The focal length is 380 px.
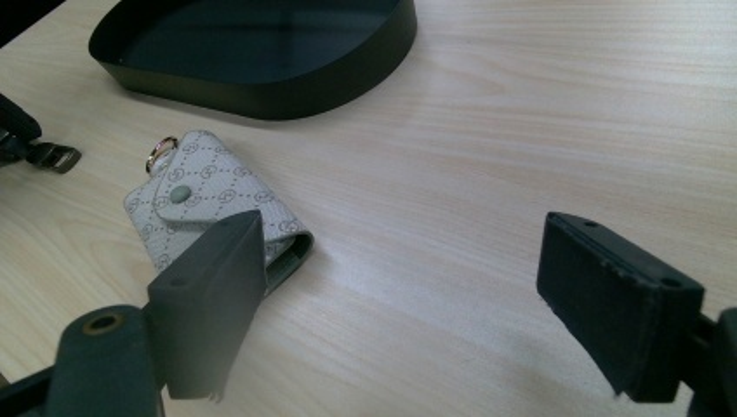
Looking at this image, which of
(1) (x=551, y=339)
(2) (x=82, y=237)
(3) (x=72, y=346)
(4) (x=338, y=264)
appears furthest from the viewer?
(2) (x=82, y=237)

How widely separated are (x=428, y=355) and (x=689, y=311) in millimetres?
91

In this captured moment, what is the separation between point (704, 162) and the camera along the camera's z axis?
0.495 feet

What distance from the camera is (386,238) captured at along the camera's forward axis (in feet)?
0.56

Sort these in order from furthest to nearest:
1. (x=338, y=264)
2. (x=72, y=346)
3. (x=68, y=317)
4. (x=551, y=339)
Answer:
(x=68, y=317) > (x=338, y=264) > (x=551, y=339) > (x=72, y=346)

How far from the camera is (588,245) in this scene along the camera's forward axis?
0.256 ft

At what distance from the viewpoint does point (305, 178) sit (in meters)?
0.20

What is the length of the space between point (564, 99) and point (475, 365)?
0.14 metres

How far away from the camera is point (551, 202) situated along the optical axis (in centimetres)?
16.0

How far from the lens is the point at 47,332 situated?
0.19 meters

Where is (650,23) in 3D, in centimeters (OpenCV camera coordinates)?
(15.0, -9.8, 19.9)

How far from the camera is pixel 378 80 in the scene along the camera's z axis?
0.23 metres

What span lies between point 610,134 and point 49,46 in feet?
1.82

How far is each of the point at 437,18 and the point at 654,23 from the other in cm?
12.2

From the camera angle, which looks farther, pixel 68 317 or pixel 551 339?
pixel 68 317

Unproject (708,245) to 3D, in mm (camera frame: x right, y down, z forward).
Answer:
(122, 14, 135)

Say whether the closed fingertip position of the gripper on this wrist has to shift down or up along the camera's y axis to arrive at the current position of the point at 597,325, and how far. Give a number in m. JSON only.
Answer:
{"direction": "down", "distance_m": 0.017}

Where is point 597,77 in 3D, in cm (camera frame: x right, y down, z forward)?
(11.6, -6.6, 18.9)

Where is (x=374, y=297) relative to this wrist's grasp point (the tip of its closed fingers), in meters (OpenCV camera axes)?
(-0.006, 0.031, 0.045)

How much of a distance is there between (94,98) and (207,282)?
346 millimetres

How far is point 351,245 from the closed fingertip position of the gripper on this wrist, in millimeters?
64

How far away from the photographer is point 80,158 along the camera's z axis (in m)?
0.28

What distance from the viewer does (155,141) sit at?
262mm

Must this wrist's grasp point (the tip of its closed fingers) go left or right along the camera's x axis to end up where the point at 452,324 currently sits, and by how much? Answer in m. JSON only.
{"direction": "right", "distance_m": 0.023}

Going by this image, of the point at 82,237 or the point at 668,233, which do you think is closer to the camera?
the point at 668,233

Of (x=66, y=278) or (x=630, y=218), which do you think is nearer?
(x=630, y=218)

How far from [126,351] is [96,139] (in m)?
0.30
